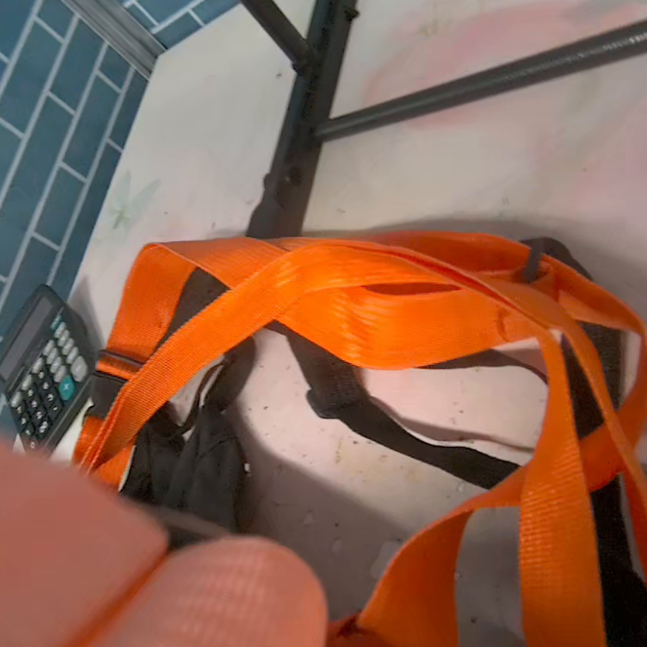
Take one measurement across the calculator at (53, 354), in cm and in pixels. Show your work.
Physical span ≈ 12.0 cm
Edge pixels: (15, 423), (76, 314)
Span in the image = sqrt((76 - 15)^2 + (423 - 314)^2) = 125 px
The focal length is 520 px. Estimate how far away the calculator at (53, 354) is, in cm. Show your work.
Distance from the camera = focal length * physical span / span in the image = 520 * 12.0 / 125 = 49.9 cm
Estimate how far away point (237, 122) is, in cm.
47.1
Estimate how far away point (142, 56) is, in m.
0.68
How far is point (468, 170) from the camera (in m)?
0.28
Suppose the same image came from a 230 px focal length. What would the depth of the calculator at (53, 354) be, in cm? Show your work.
Distance from the camera = focal length * physical span / span in the image = 230 * 12.0 / 125 = 22.1 cm
